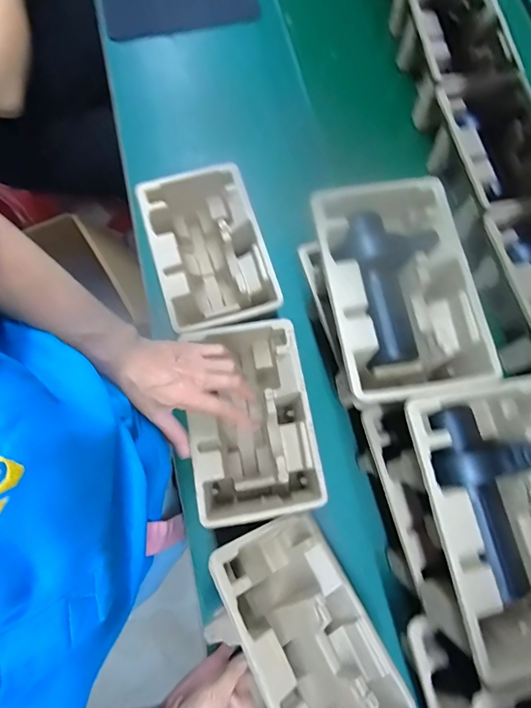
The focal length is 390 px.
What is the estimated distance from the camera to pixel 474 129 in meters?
0.580

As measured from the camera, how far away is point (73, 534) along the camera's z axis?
19.6 centimetres

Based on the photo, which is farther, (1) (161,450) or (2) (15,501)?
(1) (161,450)

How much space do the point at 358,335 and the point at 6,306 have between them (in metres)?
0.302

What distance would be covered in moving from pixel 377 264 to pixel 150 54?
0.690 m

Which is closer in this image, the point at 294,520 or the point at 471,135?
the point at 294,520

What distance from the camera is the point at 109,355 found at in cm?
37.0

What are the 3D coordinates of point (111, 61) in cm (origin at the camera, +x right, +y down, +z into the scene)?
(-29.1, -55.3, 73.8)

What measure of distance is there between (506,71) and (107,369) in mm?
736

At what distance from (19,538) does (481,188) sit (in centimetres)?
64.2

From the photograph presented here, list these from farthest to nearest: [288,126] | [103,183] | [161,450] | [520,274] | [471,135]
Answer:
[103,183] > [288,126] > [471,135] > [520,274] > [161,450]

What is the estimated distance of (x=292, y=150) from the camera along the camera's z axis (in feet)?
2.698

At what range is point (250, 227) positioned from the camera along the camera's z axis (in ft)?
1.742

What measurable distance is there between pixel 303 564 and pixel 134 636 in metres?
0.953

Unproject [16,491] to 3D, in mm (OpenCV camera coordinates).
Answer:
(-110, 61, 171)

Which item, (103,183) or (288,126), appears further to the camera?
(103,183)

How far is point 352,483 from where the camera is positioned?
1.898 feet

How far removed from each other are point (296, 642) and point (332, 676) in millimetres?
55

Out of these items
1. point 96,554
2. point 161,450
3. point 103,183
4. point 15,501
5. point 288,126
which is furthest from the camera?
point 103,183

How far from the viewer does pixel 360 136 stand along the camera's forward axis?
30.97 inches

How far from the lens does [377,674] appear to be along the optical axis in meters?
0.410

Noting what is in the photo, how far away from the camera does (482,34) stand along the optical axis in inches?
25.50

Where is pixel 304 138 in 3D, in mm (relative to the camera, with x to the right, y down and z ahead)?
(81, -448, 808)
